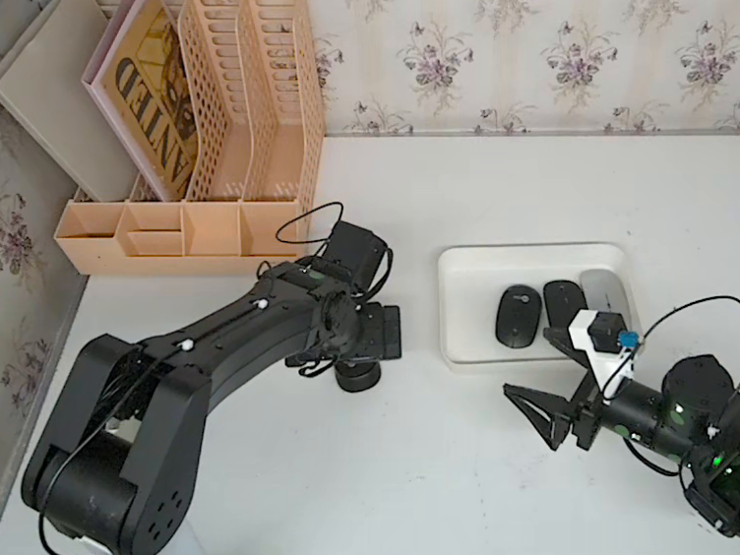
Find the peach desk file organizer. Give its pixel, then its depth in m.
(183, 128), 1.066 m
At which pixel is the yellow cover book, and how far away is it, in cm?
(144, 83), 96.6 cm
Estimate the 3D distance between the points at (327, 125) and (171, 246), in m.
0.347
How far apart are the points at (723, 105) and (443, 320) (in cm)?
62.9
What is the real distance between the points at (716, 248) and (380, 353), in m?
0.555
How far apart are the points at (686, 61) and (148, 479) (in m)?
1.011
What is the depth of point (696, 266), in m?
1.071
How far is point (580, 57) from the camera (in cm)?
117.3
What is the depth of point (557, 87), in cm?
121.1
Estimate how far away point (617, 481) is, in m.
0.865
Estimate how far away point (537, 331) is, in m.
0.973
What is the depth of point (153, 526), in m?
0.462
